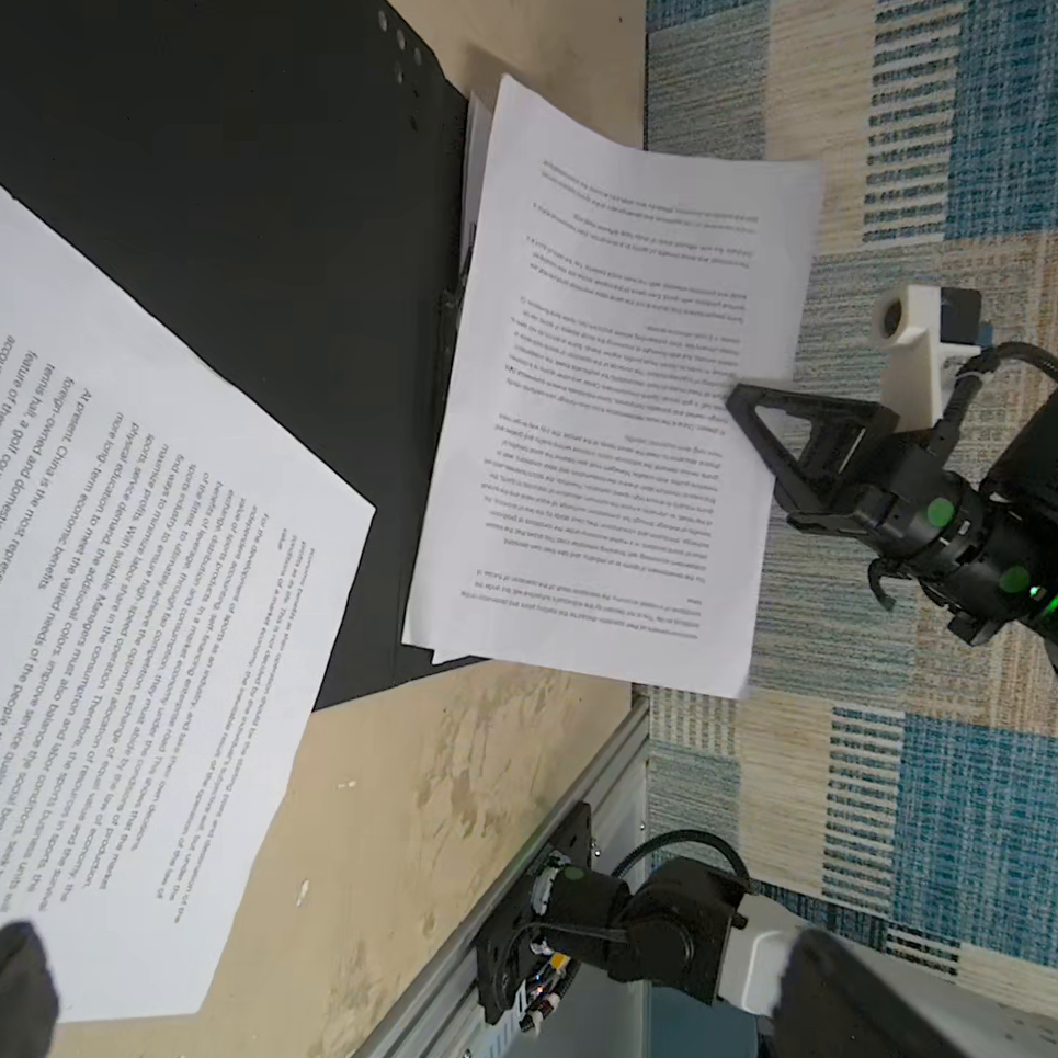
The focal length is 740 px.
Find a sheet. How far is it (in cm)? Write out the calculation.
Location: (595, 519)
Edge pixels: (572, 669), (662, 155)
Apparent size = √((662 - 572)² + (669 - 155)²) = 522 px
Physical size ≈ 30.0 cm
Distance from the camera = focal length · physical size / apparent size = 740 · 30.0 / 522 = 42.5 cm
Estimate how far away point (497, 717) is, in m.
0.504
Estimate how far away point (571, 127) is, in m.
0.445
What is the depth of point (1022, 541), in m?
0.424
